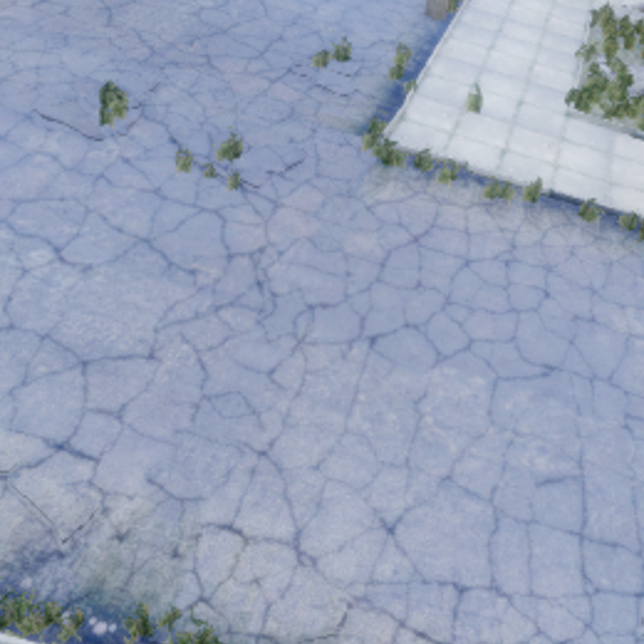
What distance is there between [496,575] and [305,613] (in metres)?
1.92

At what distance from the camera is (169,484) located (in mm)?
8793

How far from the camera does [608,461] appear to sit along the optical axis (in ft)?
30.6

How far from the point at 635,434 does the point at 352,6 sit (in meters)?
12.0

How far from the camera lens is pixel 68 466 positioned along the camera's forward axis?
8.86 m

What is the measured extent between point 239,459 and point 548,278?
17.4 feet

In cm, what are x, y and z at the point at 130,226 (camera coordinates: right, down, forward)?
(-250, -137, 1144)

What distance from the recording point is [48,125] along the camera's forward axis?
1288 cm

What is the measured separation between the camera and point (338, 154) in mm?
13187

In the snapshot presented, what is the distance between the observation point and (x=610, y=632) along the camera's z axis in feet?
26.0

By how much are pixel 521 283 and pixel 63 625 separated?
6.93 meters

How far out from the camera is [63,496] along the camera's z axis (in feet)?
28.2

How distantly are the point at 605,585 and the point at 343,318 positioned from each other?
4.51m

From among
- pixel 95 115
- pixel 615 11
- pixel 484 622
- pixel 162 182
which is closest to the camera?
pixel 484 622

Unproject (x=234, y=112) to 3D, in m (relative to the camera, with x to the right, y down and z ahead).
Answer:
(-1.43, -3.61, 13.72)

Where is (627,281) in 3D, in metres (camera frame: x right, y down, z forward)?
(4.74, -0.62, 11.66)

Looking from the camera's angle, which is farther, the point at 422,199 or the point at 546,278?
the point at 422,199

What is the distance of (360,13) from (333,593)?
13.1m

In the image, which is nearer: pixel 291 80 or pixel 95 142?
pixel 95 142

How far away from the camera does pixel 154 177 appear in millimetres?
12255

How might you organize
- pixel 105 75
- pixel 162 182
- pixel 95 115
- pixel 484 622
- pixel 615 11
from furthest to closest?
pixel 615 11, pixel 105 75, pixel 95 115, pixel 162 182, pixel 484 622

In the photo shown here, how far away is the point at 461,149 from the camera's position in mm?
13728

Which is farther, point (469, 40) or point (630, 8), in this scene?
point (630, 8)
